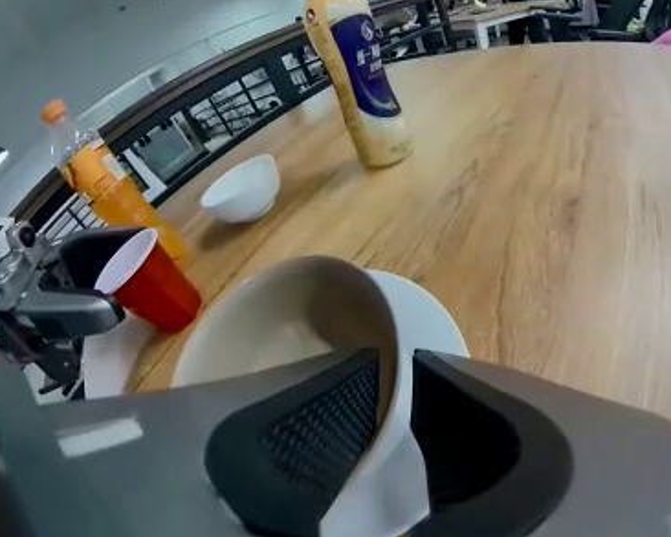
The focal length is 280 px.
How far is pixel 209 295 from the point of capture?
11.04 inches

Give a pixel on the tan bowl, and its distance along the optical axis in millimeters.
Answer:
(285, 323), 154 millimeters

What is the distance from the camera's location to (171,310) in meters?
0.25

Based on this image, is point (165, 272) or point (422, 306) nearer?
point (422, 306)

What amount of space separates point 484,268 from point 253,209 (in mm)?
254

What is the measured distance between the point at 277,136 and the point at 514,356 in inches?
24.49

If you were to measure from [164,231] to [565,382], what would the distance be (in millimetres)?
422

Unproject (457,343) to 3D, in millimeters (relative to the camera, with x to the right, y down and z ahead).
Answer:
(60, 40, 131)

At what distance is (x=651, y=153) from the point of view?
12.8cm

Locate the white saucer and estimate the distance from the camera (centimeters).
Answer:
(440, 323), 14.2 centimeters

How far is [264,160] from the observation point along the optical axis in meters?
0.34

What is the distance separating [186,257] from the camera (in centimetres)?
36.6

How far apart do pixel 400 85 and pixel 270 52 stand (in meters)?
0.50

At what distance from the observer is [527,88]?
28.7 centimetres

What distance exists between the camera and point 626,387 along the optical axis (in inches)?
3.16

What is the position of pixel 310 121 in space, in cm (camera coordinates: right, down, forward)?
(-6.6, -32.1, 57.2)

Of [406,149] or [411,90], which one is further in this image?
[411,90]

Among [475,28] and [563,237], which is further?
[475,28]

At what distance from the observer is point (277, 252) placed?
10.92 inches
